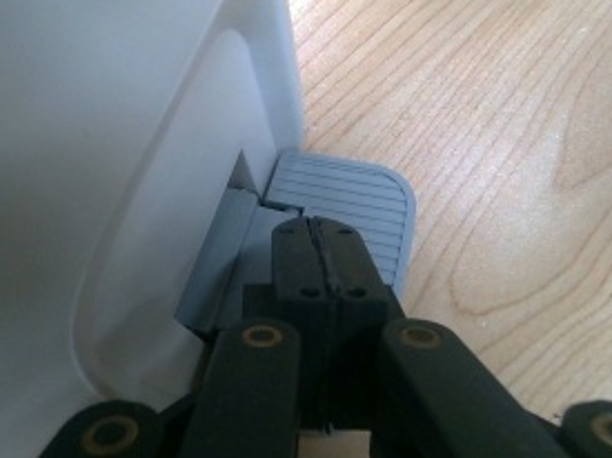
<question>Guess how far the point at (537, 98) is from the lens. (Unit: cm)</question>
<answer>14.2</answer>
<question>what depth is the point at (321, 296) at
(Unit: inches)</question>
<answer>3.0</answer>
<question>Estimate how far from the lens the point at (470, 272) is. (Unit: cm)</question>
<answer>12.2</answer>
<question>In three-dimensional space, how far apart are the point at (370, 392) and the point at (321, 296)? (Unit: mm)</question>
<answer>17</answer>
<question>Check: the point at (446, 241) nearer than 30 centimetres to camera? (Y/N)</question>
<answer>Y</answer>
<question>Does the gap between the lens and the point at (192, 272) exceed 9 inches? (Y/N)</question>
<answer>N</answer>
